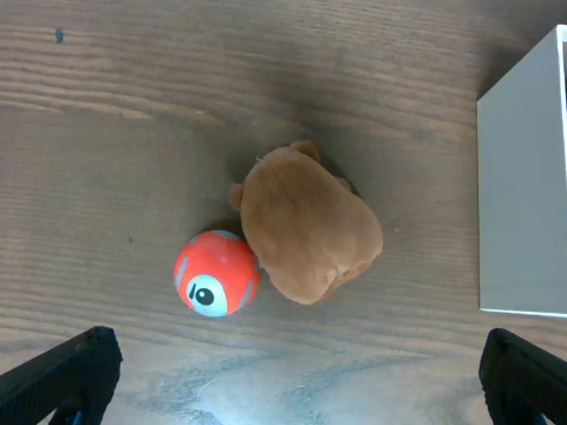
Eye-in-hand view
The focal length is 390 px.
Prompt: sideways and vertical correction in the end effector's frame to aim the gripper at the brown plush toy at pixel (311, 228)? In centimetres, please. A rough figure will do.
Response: 1 cm to the right / 4 cm down

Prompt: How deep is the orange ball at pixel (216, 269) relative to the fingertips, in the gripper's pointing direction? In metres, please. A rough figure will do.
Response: 0.13 m

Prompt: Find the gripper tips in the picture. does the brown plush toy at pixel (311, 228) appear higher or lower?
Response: higher

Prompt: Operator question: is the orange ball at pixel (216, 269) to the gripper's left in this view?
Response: yes

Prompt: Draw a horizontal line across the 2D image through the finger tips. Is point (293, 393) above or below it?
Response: below

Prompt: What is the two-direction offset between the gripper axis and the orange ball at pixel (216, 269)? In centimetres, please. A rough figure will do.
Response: 5 cm to the left / 7 cm down

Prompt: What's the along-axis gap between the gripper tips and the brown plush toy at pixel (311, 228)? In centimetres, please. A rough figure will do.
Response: 13 cm

